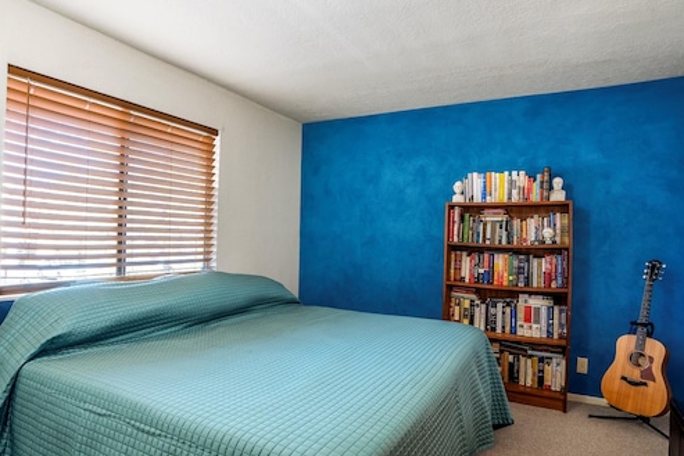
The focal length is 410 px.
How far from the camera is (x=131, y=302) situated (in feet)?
6.50

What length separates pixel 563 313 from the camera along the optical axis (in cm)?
294

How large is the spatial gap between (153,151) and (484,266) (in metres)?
2.55

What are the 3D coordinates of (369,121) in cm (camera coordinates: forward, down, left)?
(394, -101, -26)

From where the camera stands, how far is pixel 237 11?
84.5 inches

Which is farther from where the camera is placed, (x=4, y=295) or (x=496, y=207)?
(x=496, y=207)

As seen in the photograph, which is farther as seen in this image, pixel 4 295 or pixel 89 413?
pixel 4 295

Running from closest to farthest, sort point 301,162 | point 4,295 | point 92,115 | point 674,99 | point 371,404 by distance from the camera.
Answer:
point 371,404 → point 4,295 → point 92,115 → point 674,99 → point 301,162

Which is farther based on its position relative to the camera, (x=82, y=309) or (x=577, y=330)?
(x=577, y=330)

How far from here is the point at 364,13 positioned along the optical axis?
216 centimetres

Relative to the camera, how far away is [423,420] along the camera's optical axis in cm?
126

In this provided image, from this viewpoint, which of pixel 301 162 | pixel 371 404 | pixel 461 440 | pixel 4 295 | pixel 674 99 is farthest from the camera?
pixel 301 162

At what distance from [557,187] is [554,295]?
814 millimetres

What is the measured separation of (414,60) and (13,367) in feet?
8.71

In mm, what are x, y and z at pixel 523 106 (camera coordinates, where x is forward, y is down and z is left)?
(3347, -972, -1455)

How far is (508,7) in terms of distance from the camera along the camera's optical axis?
2.09 m

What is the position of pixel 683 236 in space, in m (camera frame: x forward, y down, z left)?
(2.88, 0.06, -2.37)

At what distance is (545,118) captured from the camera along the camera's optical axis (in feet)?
10.7

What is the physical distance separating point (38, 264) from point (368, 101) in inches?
104

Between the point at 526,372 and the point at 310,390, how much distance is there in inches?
90.3

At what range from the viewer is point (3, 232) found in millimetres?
2006

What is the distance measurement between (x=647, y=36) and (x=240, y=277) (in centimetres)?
280

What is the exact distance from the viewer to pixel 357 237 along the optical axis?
3960 mm
